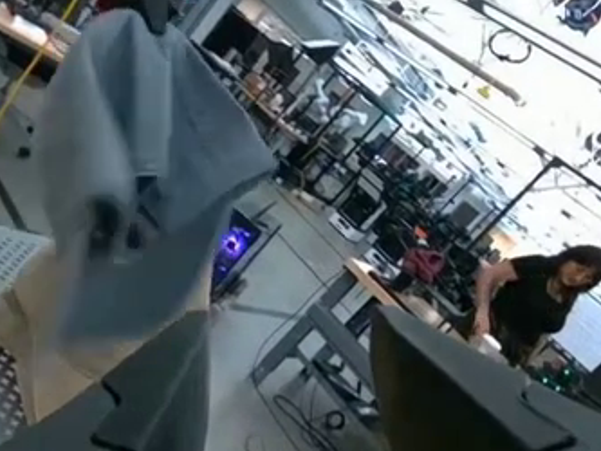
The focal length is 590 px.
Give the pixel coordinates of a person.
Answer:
[538, 305]

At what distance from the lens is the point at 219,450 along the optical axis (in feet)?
7.765

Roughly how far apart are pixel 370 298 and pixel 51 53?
189.8cm

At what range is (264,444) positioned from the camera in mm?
2641

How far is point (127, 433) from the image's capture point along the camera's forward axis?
2.30 inches

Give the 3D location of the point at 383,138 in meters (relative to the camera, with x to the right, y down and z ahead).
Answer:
(0.675, -0.733, 4.995)

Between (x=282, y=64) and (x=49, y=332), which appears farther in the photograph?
(x=282, y=64)

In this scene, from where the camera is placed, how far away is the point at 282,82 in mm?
5032

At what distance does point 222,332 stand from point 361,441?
37.37 inches

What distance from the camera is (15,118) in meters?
3.438

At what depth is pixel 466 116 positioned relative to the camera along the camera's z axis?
16.091ft

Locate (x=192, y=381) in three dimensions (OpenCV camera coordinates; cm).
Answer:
(-1.5, 2.2, 8.0)

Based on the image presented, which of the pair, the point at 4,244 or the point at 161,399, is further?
the point at 4,244

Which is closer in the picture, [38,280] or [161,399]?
[161,399]

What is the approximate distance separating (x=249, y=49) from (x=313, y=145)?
98.5 centimetres

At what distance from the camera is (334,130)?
5043 millimetres

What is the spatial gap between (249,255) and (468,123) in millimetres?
2680

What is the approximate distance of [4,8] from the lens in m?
2.257
